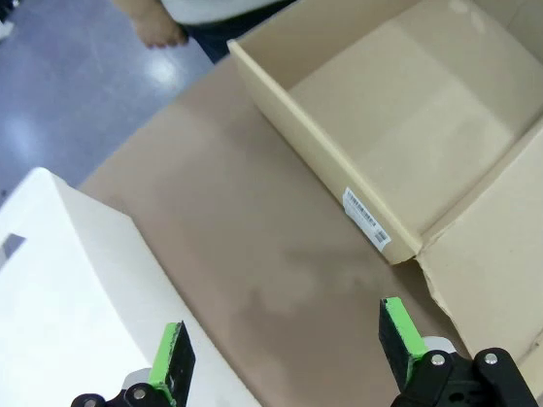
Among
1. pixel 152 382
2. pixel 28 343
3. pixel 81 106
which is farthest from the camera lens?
pixel 81 106

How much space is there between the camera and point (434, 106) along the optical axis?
34.2 centimetres

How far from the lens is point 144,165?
1.286 feet

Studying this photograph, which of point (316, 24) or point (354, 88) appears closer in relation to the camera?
point (316, 24)

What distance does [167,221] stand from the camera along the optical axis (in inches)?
14.68

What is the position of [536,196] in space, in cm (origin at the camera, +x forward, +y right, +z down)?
(20.9, 19.6, -0.5)

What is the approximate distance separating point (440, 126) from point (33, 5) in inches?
122.87

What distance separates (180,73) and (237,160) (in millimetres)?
1405

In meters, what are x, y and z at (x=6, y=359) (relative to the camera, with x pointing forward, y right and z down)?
(0.294, -0.306, 0.179)

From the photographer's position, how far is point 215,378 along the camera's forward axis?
27.6 centimetres

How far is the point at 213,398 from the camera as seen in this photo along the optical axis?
0.24 m

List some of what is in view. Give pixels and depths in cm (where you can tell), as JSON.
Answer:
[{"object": "barcode label", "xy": [366, 219]}, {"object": "box", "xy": [307, 130], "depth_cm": 23.9}, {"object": "bin", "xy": [53, 333], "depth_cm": 31.3}]

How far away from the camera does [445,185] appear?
0.33 m

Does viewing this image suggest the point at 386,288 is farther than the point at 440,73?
No

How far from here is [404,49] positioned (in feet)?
1.18

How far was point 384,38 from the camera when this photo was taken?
1.204ft

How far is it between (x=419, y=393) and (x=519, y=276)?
21.4 cm

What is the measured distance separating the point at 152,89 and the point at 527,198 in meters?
1.68
